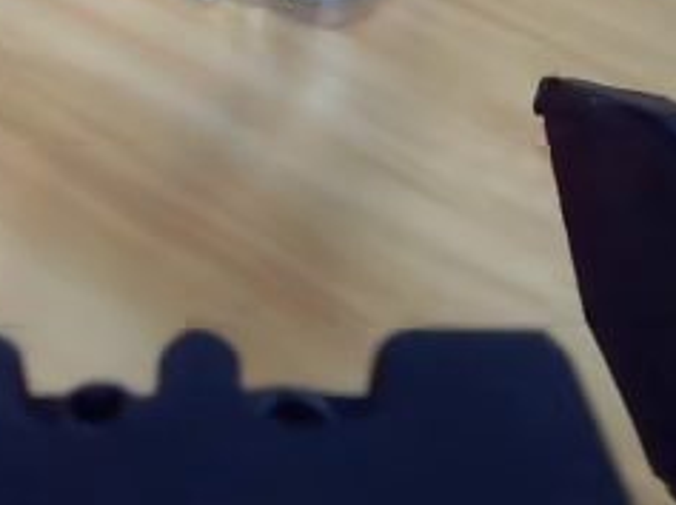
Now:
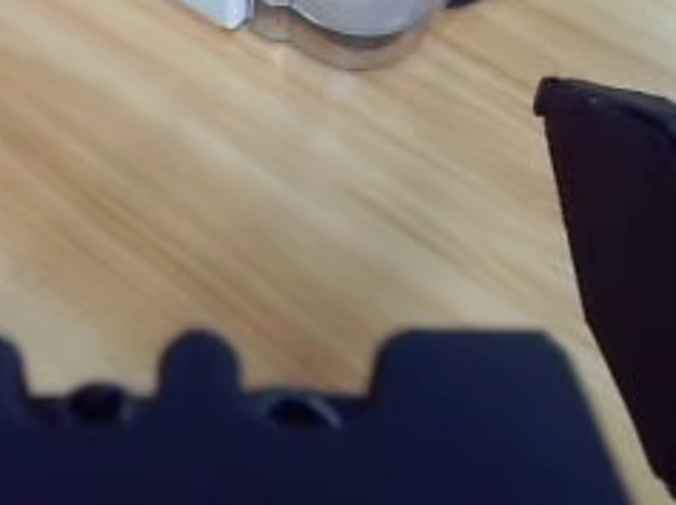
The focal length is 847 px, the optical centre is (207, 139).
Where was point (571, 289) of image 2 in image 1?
[547, 214]
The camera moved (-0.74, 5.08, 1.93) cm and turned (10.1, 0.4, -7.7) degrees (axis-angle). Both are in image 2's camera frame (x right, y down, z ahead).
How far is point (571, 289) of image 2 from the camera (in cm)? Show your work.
In image 1: (547, 214)
Lens distortion: small
Corrected for the turn = (547, 214) rotated by (-10.1, -0.4, 7.7) degrees = (529, 414)
Shift in y = 414 − 289 = 125 px
Pixels from centre = 414 − 139 = 275 px
Depth = (focal length × move down − pixels from centre × move ahead) / shift = (847 × 5.08 − 275 × 1.93) / 125 = (4302.76 − 530.75) / 125 = 3772.01 / 125 = 30.2 cm
